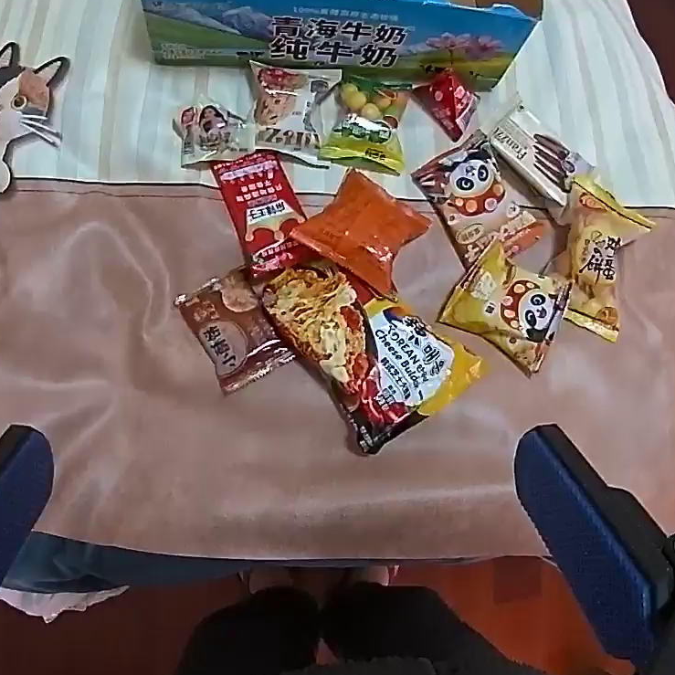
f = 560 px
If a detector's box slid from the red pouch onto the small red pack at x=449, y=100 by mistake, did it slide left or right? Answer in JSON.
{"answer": "right"}
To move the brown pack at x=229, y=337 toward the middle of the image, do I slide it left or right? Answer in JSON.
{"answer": "right"}
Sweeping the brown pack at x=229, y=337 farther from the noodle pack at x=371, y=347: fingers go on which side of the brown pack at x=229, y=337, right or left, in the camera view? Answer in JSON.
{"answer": "right"}
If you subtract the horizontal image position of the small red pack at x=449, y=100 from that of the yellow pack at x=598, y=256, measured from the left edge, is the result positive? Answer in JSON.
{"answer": "yes"}
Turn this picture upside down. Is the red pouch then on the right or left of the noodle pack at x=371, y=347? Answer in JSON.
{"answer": "right"}
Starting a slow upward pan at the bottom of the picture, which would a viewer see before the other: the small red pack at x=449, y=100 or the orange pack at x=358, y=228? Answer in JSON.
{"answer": "the orange pack"}
